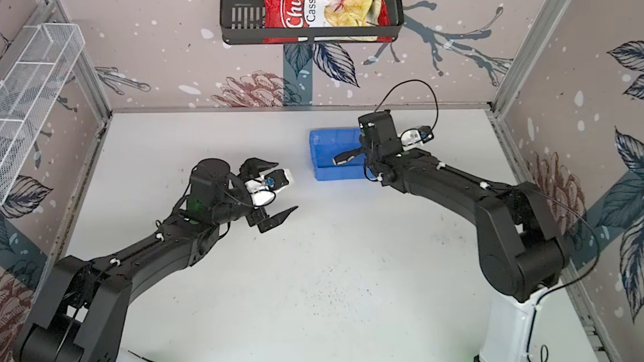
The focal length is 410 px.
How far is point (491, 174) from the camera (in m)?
1.081
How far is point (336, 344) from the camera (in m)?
0.833
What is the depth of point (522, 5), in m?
1.035
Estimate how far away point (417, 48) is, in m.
1.129
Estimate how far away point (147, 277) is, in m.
0.538
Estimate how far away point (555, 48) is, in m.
1.018
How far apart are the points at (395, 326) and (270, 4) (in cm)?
72.8
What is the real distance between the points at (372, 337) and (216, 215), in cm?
41.6
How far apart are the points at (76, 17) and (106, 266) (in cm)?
77.8
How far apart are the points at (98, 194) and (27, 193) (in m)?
0.176
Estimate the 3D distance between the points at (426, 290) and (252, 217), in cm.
41.6
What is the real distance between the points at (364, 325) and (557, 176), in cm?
61.2
